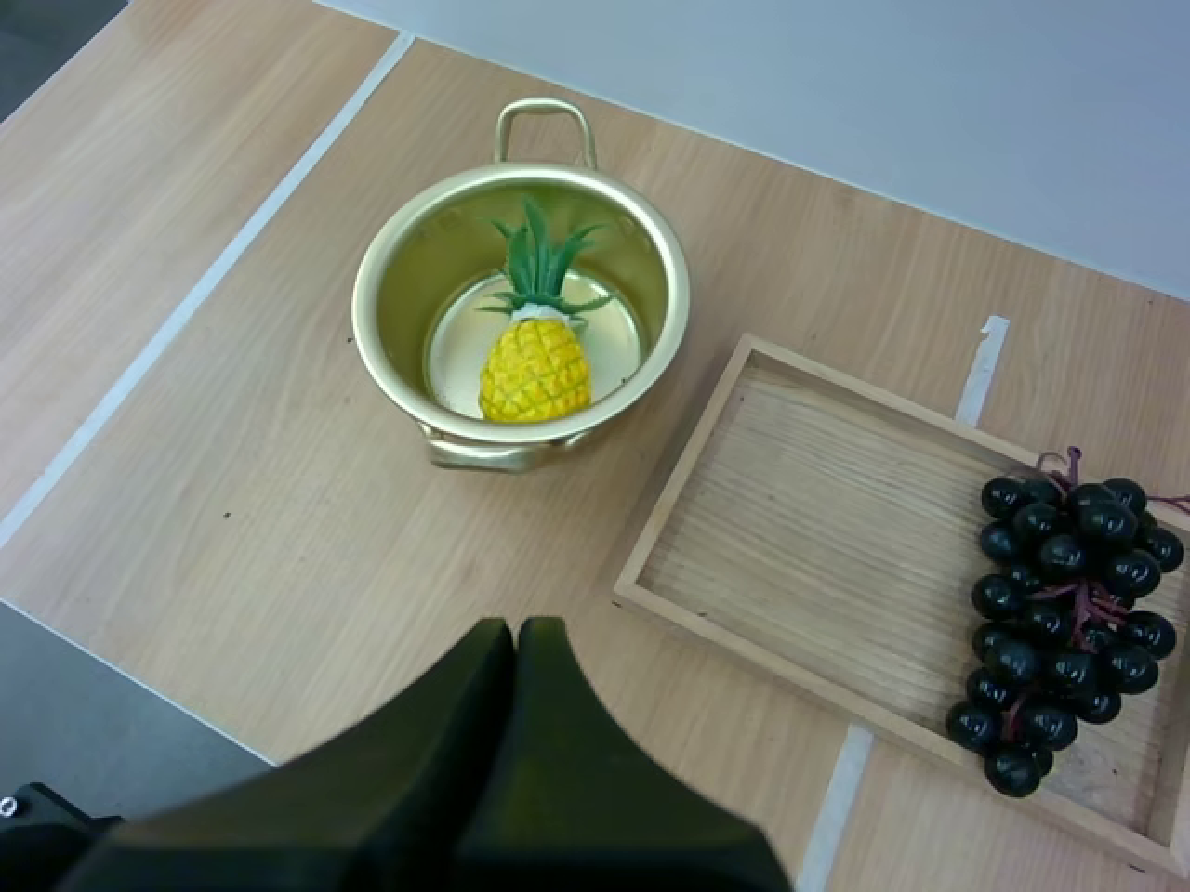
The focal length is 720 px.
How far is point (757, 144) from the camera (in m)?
0.475
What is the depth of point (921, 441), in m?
0.386
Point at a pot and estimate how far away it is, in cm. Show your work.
Position in the image: (428, 277)
Edge pixels: (389, 395), (644, 199)
Size in the image = √((644 − 389)² + (395 − 199)²) = 322 px
Physical size ≈ 16.4 cm
Depth = focal length × physical size / size in the image = 720 × 16.4 / 322 = 36.7 cm
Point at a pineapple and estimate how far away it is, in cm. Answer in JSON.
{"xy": [534, 380], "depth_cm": 34.8}
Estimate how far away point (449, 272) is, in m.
0.411
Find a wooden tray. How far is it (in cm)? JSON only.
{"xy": [807, 543], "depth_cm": 36.7}
